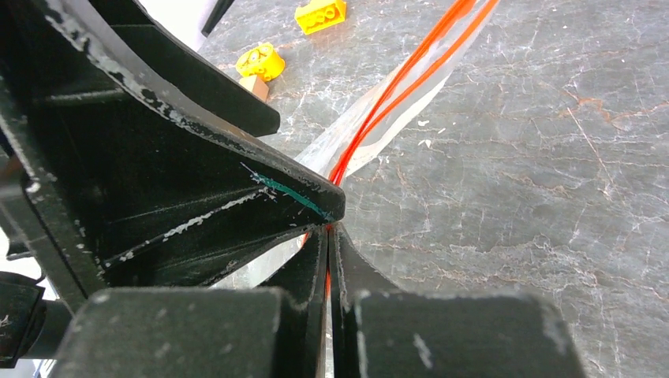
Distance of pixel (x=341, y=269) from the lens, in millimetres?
About 92 millimetres.
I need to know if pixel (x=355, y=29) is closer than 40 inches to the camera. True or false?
True.
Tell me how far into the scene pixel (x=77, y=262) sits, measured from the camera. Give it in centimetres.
About 8.1 centimetres.
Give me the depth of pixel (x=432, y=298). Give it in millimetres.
About 34 millimetres.
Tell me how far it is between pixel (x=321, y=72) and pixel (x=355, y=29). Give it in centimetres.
About 7.5 centimetres.
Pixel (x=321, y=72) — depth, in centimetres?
About 44.8 centimetres.
